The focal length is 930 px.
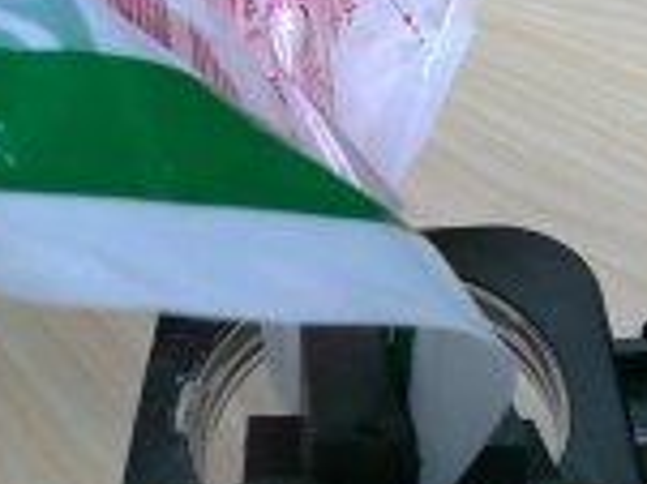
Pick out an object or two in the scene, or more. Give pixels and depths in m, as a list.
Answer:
- jar [220, 409]: 0.151 m

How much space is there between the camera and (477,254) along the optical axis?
16.0cm

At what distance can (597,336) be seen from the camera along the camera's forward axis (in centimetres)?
14.5

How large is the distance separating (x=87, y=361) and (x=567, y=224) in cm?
14.6

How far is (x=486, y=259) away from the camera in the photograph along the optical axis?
0.159 meters

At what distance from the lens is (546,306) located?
0.151 m

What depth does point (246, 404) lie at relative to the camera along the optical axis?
15.8 centimetres

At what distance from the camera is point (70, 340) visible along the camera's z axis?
0.266 meters

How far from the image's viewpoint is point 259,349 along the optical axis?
159mm

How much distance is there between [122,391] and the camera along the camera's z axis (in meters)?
0.251

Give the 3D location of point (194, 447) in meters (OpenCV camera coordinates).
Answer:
(-0.020, 0.032, 0.143)

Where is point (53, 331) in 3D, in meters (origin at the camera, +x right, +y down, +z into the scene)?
(-0.079, 0.027, 0.270)
